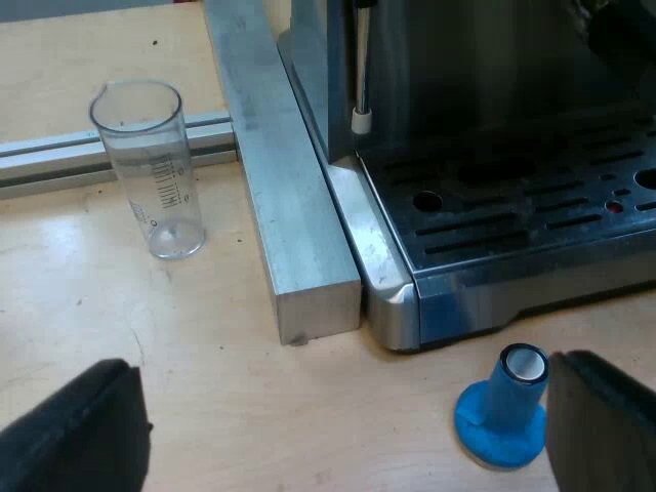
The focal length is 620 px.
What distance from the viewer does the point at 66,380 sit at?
372 millimetres

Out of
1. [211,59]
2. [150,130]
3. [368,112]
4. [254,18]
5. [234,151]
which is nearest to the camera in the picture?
[150,130]

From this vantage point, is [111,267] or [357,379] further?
[111,267]

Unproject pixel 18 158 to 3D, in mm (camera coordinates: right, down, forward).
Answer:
(-236, -77, 465)

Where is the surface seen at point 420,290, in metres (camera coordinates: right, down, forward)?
(0.047, 0.016, 0.347)

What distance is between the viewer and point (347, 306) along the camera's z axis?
37.3cm

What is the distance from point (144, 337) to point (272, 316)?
0.081m

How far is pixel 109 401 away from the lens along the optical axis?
0.102 m

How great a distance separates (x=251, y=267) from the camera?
43.0 cm

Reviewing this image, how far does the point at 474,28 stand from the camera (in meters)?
0.374

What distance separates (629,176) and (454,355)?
0.164 m

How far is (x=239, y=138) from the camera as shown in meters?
0.444

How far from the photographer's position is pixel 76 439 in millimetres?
92

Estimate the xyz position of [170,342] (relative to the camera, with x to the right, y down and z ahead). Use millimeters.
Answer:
(-103, 51, 389)

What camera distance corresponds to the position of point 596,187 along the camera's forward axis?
15.73 inches

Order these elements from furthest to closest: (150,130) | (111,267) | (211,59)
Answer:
1. (211,59)
2. (111,267)
3. (150,130)

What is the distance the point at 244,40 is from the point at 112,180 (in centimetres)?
16.5

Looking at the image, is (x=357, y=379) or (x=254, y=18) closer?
(x=357, y=379)

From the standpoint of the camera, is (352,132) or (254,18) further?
(254,18)

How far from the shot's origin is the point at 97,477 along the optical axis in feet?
0.326

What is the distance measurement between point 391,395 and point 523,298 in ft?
0.319

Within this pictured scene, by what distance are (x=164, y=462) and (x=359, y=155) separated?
0.740 feet

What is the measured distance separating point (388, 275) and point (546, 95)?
183 millimetres
